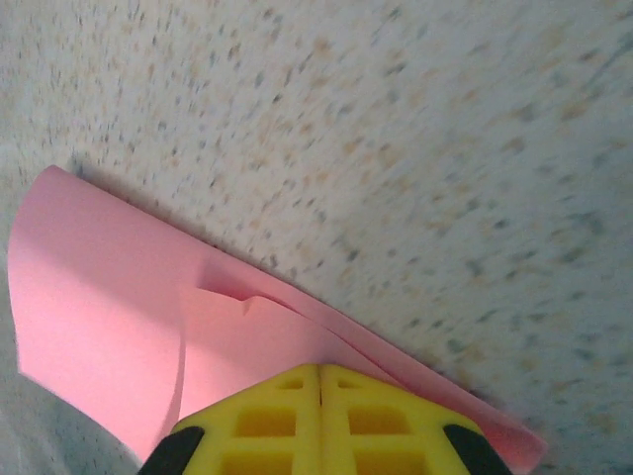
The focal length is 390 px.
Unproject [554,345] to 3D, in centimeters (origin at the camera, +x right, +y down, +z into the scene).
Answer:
(3.9, 1.7, 6.3)

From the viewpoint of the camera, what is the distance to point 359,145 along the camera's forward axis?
0.08 meters

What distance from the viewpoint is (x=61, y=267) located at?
147mm

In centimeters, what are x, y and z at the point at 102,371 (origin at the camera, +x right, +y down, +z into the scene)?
(-8.3, 5.0, 14.8)

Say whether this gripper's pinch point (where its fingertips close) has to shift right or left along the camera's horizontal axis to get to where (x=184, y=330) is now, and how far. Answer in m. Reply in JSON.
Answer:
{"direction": "left", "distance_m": 0.042}

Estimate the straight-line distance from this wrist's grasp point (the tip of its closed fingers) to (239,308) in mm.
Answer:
31

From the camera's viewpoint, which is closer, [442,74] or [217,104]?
[442,74]

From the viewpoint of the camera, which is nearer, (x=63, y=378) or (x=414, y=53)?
(x=414, y=53)

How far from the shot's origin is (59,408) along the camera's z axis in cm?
22.0

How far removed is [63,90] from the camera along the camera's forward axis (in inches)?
6.76

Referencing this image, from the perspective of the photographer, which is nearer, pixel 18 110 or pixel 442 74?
pixel 442 74

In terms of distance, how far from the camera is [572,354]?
6.2cm

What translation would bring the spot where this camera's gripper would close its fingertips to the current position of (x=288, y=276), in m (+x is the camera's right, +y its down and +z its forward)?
(-0.009, -0.026, 0.005)

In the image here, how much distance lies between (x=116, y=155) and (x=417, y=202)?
0.12 meters

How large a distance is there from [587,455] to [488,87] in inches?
2.46

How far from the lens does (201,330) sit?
0.12m

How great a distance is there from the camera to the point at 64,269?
0.15 m

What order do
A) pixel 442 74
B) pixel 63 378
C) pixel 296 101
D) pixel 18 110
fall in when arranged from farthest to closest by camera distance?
1. pixel 18 110
2. pixel 63 378
3. pixel 296 101
4. pixel 442 74

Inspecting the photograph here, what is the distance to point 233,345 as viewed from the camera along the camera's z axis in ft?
0.35

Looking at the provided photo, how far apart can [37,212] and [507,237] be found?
166mm

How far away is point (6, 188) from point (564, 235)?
29.6 centimetres

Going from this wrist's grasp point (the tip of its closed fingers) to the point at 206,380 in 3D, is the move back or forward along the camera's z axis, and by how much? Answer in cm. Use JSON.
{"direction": "forward", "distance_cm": 2.3}

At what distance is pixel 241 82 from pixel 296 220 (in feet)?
0.13

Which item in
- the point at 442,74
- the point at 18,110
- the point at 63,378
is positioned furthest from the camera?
the point at 18,110

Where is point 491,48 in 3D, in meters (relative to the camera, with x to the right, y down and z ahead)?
(0.029, -0.032, 0.064)

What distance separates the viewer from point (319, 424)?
0.213 feet

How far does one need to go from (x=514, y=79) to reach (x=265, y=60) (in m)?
0.06
